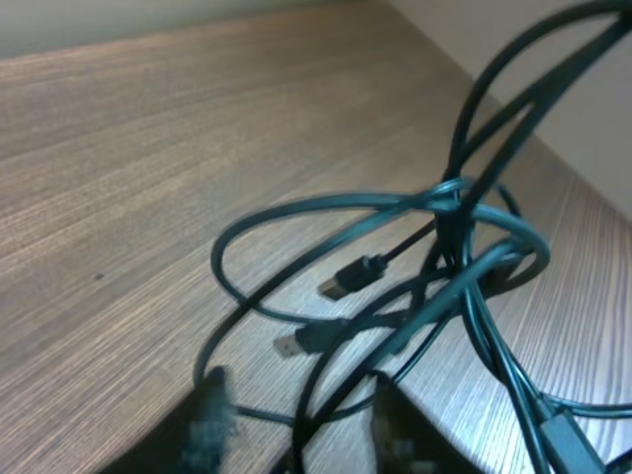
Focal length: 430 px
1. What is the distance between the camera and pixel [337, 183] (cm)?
45.8 cm.
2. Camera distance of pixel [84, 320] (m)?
0.265 m.
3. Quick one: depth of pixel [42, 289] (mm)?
264 mm.
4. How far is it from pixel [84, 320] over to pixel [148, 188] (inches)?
4.7 in.
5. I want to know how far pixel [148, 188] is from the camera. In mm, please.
342 mm.
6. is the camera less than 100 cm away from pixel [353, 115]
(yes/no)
Yes.
